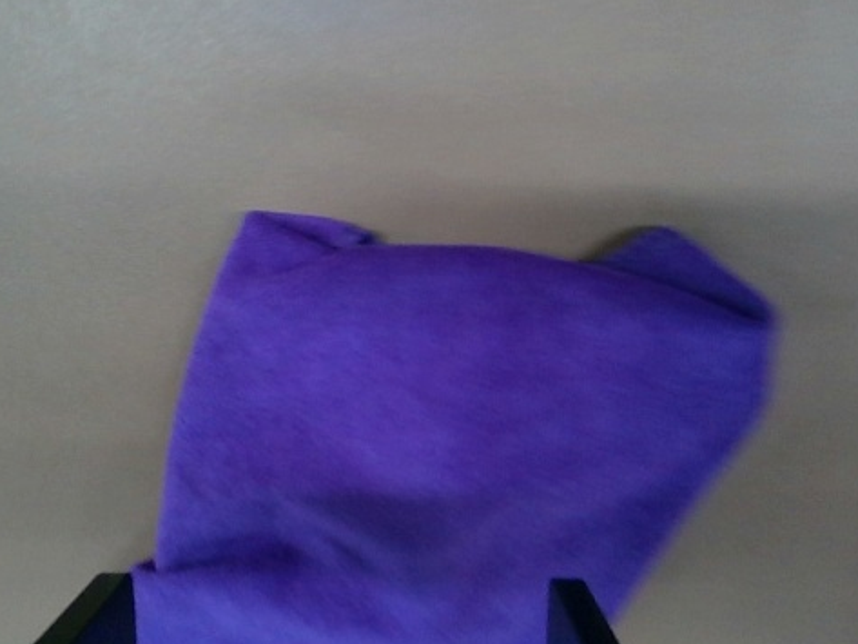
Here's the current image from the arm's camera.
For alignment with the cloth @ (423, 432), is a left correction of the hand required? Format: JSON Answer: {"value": false}
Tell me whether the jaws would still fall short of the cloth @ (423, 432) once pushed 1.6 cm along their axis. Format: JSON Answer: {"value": true}
